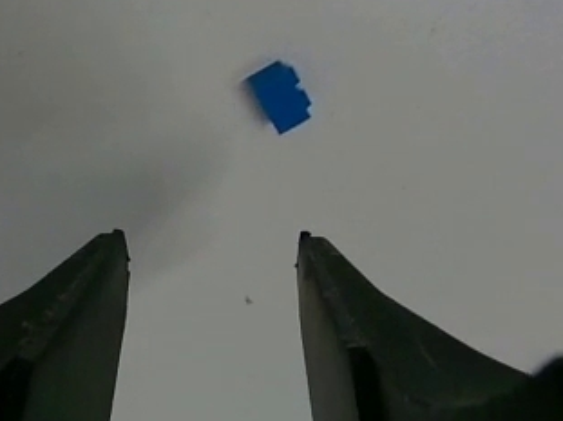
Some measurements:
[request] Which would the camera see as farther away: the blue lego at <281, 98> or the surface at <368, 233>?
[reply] the surface at <368, 233>
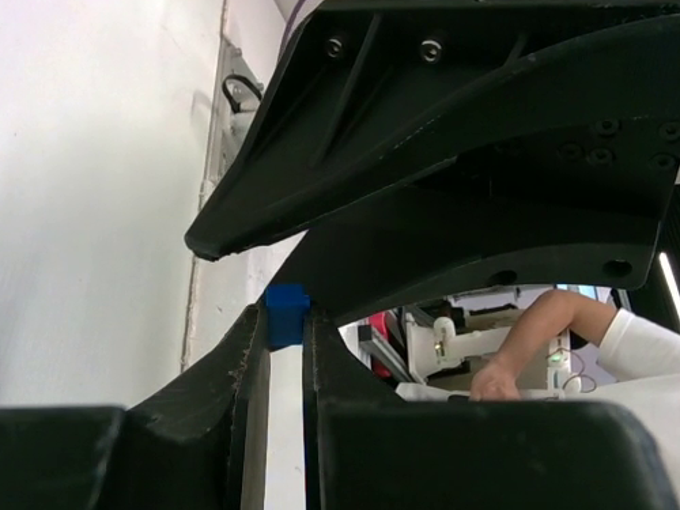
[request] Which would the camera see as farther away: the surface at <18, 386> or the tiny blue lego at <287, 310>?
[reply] the surface at <18, 386>
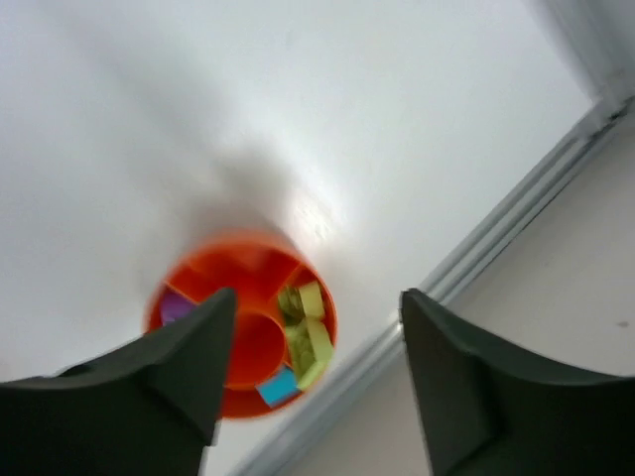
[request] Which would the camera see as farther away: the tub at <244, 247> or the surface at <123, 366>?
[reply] the tub at <244, 247>
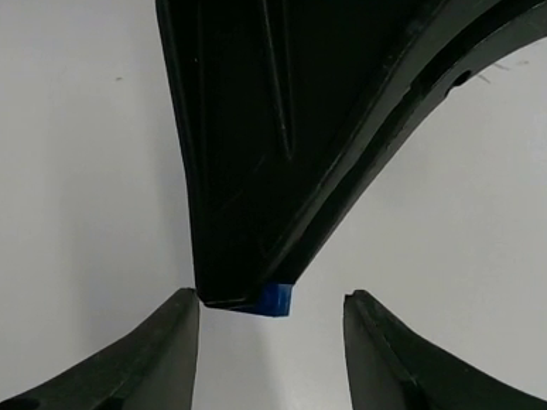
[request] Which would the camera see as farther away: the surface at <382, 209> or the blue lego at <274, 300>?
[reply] the surface at <382, 209>
